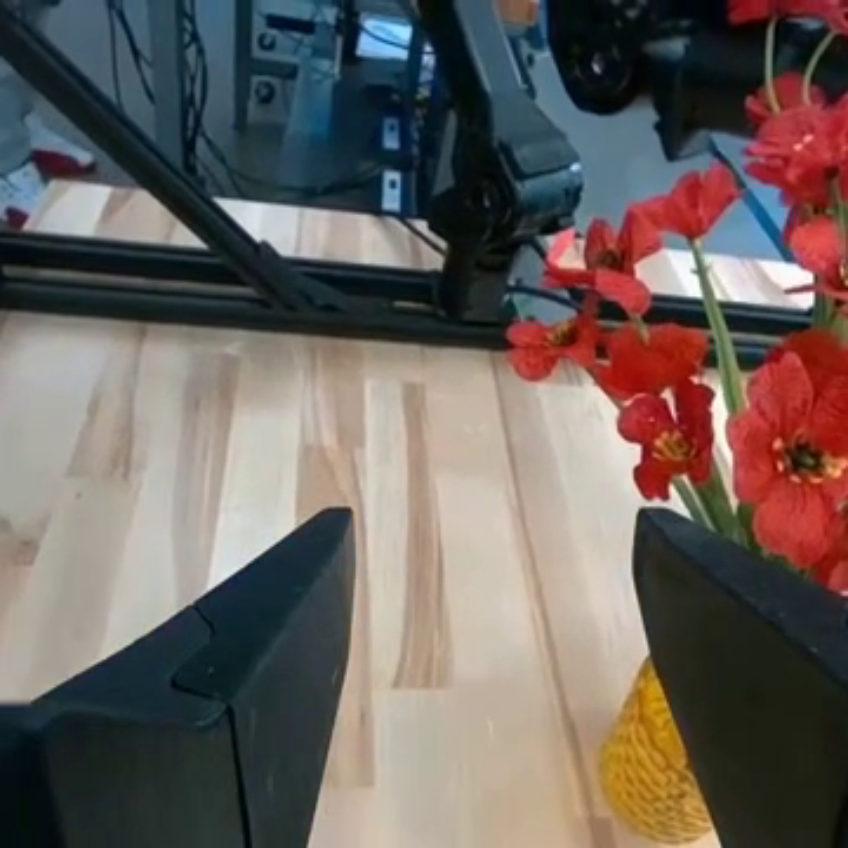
Query: How far in front of the tool tip does the yellow vase sit along the approach axis, ignoring sideways offset, in mm?
Result: 159 mm
Query: What's the vertical misalignment between the gripper heading and the yellow vase, seen in the wrist cam, in mm?
Result: Down: 224 mm
Query: Checking alignment with the yellow vase: does the arm go left or right?
Result: Right
